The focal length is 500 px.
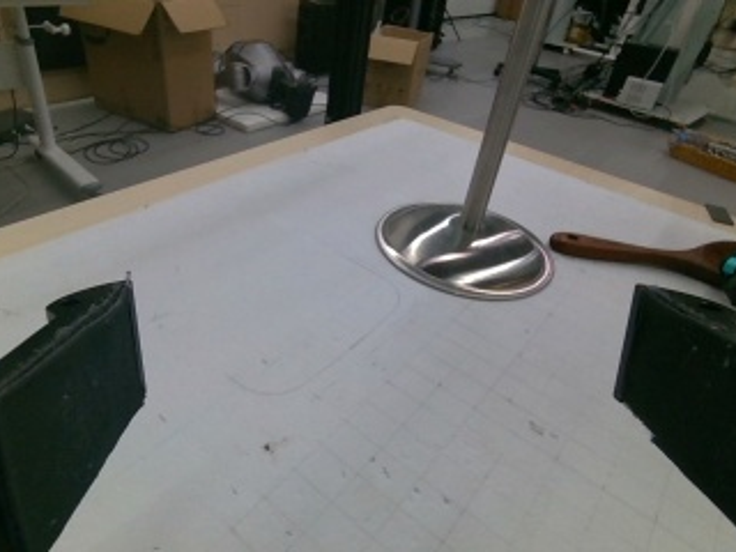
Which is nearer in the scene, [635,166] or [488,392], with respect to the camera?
[488,392]

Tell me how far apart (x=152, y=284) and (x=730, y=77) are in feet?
14.44

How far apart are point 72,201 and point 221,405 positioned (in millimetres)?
1651

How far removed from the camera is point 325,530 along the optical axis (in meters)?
0.22

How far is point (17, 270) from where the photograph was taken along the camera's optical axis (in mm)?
326

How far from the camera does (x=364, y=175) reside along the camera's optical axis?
53.3 centimetres

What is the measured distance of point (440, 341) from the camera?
33.1 centimetres

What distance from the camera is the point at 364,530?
0.724 feet

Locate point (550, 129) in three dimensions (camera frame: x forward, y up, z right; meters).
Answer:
(2.990, 0.852, 1.056)

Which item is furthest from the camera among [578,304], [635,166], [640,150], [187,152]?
[640,150]

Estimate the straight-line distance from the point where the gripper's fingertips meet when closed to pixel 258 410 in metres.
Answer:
0.17

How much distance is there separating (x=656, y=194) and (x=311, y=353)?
0.51 metres

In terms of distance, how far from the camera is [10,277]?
319 millimetres

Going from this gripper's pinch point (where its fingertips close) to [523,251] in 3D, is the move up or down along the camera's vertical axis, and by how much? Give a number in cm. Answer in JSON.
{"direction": "up", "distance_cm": 2.8}

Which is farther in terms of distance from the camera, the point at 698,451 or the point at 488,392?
the point at 488,392

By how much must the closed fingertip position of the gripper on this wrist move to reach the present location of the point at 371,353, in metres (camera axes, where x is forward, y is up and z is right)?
(0.199, -0.041, 0.001)

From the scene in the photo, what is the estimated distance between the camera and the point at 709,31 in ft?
10.51

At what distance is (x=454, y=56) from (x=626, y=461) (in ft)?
14.29

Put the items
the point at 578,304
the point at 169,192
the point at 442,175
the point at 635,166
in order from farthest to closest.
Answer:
the point at 635,166
the point at 442,175
the point at 169,192
the point at 578,304

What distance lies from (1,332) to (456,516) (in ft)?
0.90

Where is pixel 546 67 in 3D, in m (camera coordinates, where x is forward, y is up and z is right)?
(3.647, 1.484, 1.259)

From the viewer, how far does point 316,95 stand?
2.69 meters

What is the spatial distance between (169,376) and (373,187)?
0.30 m

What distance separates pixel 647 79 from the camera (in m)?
3.24

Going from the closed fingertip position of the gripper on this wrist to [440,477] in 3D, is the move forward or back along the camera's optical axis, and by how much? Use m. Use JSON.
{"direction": "forward", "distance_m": 0.135}

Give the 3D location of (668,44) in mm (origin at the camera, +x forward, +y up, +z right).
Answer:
(3168, 1409, 1817)

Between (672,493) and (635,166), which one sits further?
(635,166)
